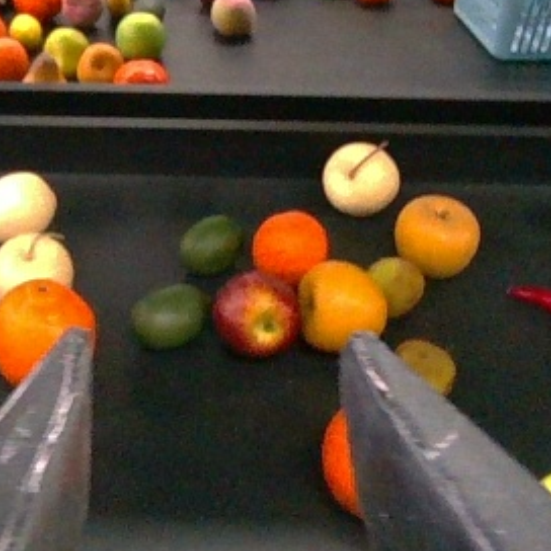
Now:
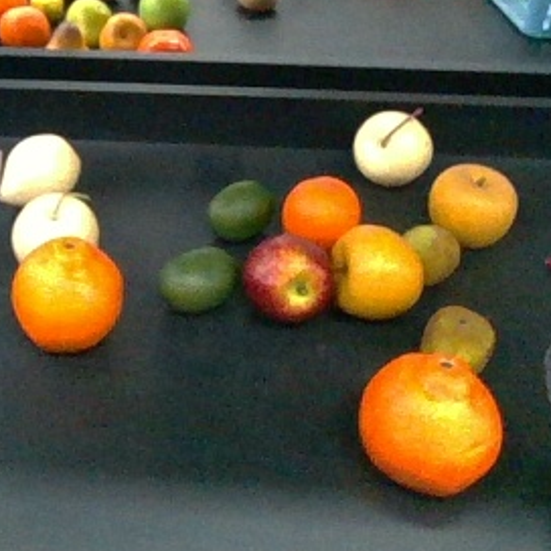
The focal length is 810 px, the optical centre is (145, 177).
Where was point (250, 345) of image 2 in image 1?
[219, 381]
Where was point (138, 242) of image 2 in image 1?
[112, 279]
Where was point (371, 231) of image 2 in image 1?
[336, 267]
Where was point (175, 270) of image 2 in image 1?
[147, 307]
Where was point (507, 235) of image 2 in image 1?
[470, 266]
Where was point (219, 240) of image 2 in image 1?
[191, 275]
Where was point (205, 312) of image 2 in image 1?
[176, 349]
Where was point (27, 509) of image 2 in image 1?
hidden
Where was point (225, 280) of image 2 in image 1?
[196, 317]
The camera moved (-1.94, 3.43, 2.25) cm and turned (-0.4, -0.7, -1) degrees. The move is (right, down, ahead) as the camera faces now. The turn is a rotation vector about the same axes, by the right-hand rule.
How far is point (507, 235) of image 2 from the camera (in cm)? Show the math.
In image 1: (470, 266)
Lens distortion: small
Corrected for the turn = (470, 266) rotated by (0.4, 0.7, 1) degrees = (480, 266)
Disparity in y = 266 - 235 = 31 px
Pixels from centre = 266 - 177 = 89 px
Depth = (focal length * move down - pixels from centre * move ahead) / disparity = (810 * 3.43 - 89 * 2.25) / 31 = (2778.3 - 200.25) / 31 = 2578.05 / 31 = 83.2 cm
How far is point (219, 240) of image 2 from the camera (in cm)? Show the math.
In image 1: (191, 275)
Lens distortion: small
Corrected for the turn = (191, 275) rotated by (0.4, 0.7, 1) degrees = (199, 270)
Disparity in y = 270 - 240 = 30 px
Pixels from centre = 270 - 177 = 93 px
Depth = (focal length * move down - pixels from centre * move ahead) / disparity = (810 * 3.43 - 93 * 2.25) / 30 = (2778.3 - 209.25) / 30 = 2569.05 / 30 = 85.6 cm
